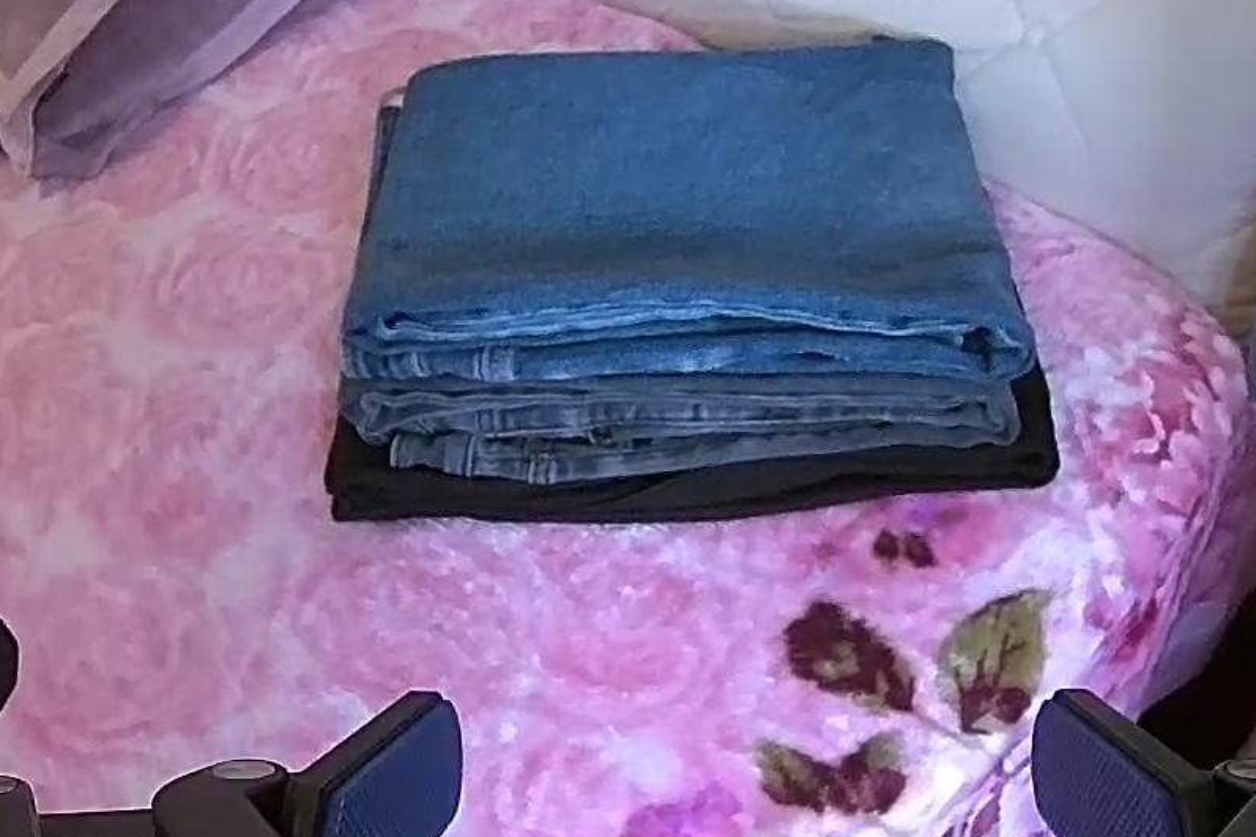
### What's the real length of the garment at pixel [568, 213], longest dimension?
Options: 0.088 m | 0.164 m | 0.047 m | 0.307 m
0.307 m

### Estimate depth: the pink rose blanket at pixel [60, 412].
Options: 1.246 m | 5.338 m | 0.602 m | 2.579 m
0.602 m

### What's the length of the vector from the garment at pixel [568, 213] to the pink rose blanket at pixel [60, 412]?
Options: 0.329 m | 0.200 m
0.329 m

